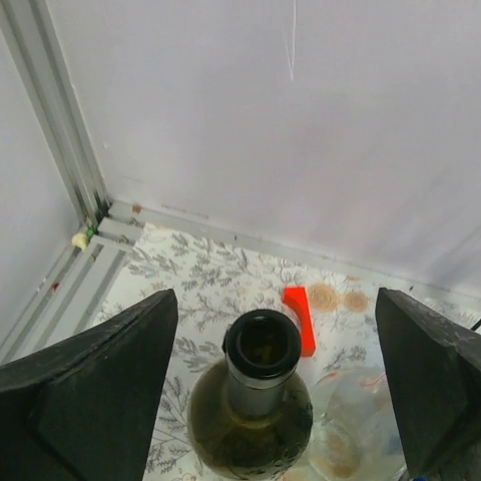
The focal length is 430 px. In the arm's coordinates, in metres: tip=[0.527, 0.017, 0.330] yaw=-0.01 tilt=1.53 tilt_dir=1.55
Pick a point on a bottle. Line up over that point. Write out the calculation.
Bottle: pixel (252, 406)
Spot straight below the gripper: (267, 334)
Error right in the picture ≈ -0.003 m
Error up in the picture ≈ -0.016 m
Picture right, in the arm's axes = (cos(yaw), sin(yaw)) = (cos(-0.01), sin(-0.01)) = (1.000, -0.010)
Picture up, in the arm's axes = (-sin(yaw), cos(yaw)) = (0.010, 1.000)
Move = error right × picture right + error up × picture up = -0.003 × (1.000, -0.010) + (-0.016) × (0.010, 1.000) = (-0.003, -0.016) m
Goal = tip + move = (0.527, 0.017) + (-0.003, -0.016) = (0.524, 0.001) m
Distance to move = √((-0.003)² + (-0.016)²) = 0.016 m
Lined up already (within 0.02 m)? 0.016 < 0.02, so yes
